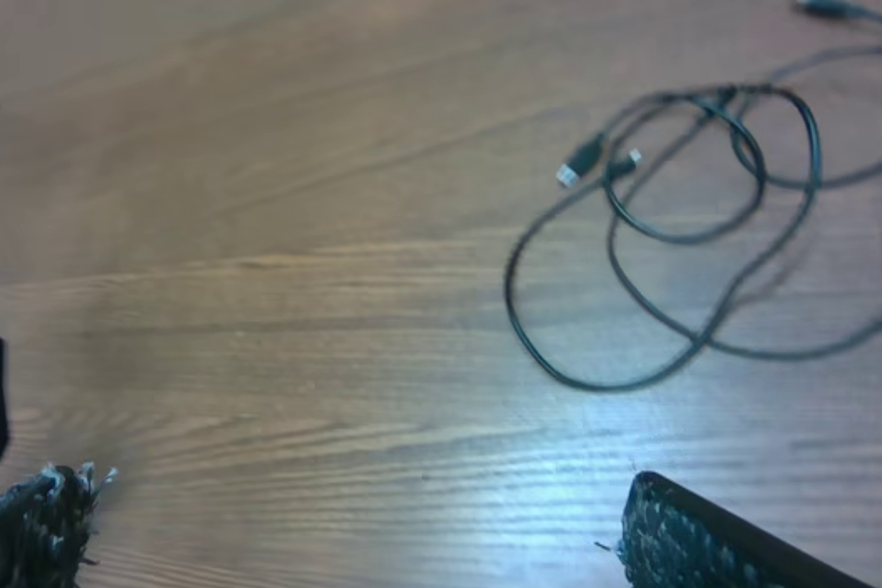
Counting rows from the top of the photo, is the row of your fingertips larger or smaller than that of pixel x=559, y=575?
smaller
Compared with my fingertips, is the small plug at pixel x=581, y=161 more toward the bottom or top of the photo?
top
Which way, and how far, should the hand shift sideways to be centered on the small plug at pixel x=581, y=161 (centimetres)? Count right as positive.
17.5
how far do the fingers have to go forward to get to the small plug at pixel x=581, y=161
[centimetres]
37.8
